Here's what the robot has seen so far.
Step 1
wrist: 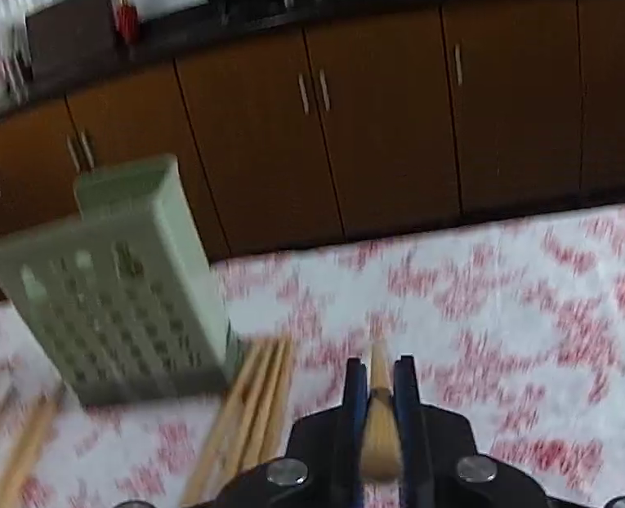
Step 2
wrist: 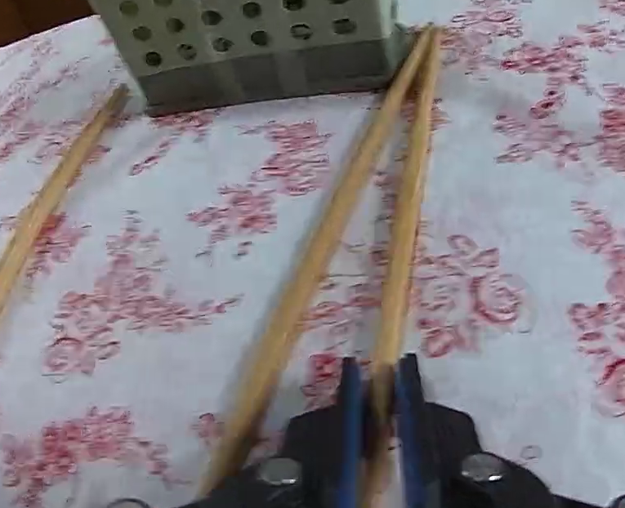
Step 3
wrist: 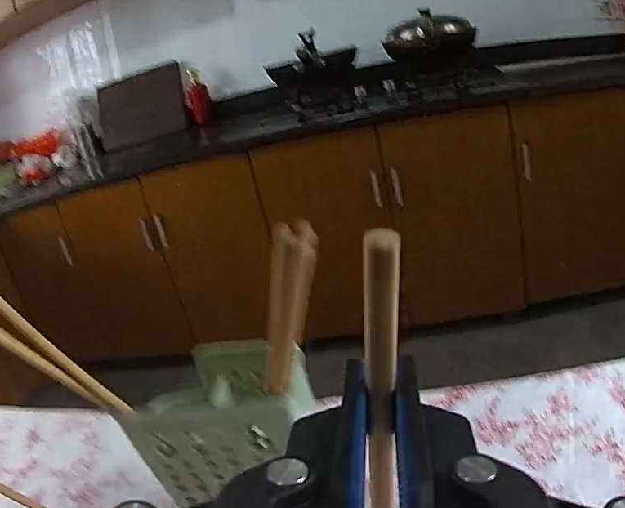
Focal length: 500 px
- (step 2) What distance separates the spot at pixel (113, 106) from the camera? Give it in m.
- 0.251 m
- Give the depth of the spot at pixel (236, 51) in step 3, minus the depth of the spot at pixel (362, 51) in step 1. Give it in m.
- 0.582 m
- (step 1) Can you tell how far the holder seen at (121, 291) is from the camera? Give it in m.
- 0.277 m
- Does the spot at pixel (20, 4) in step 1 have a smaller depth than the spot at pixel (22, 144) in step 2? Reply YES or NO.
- NO
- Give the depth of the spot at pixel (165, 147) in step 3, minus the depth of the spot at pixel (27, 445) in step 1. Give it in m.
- 1.398 m
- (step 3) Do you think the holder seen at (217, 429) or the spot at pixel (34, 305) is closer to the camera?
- The holder seen at (217, 429)
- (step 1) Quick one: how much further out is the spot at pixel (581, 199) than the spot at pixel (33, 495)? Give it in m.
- 1.253 m
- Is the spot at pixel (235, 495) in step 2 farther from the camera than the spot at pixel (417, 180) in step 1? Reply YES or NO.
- NO
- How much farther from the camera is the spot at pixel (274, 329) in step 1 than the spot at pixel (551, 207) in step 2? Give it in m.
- 0.219 m
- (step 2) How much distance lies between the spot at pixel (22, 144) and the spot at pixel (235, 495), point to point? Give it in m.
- 0.272 m
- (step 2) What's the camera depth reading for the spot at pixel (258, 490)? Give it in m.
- 0.075 m
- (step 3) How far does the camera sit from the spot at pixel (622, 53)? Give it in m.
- 1.584 m
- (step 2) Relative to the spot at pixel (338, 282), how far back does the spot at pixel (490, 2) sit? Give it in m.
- 0.085 m
